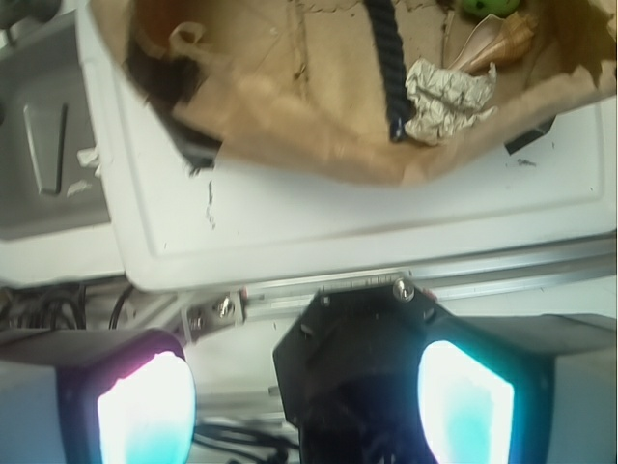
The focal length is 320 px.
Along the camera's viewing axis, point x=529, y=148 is 23.1 centimeters out.
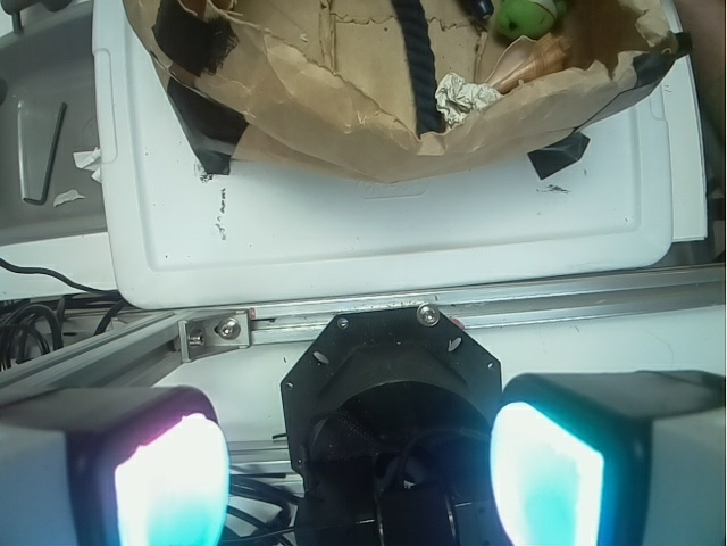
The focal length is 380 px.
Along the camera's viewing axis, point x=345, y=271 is 28.4 centimeters out.
